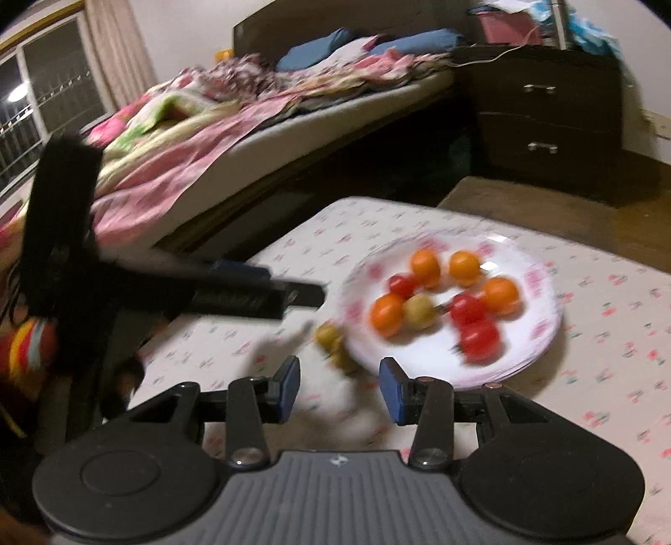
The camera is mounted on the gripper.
> Compare pixel (242,34) with pixel (335,380): which one is closer to the camera?
[A] pixel (335,380)
[B] pixel (242,34)
A
> Compare pixel (594,192) with pixel (477,293): which one is closer to the camera?
[A] pixel (594,192)
[B] pixel (477,293)
B
> Compare pixel (572,186) with pixel (443,277): which one is closer to the camera?
[A] pixel (443,277)
[B] pixel (572,186)
A
> Tell me the distance from the viewpoint to pixel (180,121).
[A] 93.9 centimeters
[B] 24.9 centimeters
[C] 12.8 centimeters
[D] 48.4 centimeters
D
